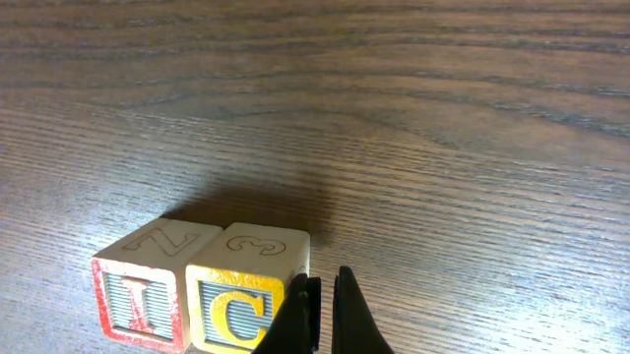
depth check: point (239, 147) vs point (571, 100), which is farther Point (239, 147)
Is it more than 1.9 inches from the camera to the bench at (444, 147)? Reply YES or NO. YES
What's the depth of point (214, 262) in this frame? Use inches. Roughly 3.6 inches
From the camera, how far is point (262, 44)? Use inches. Roughly 3.8 inches
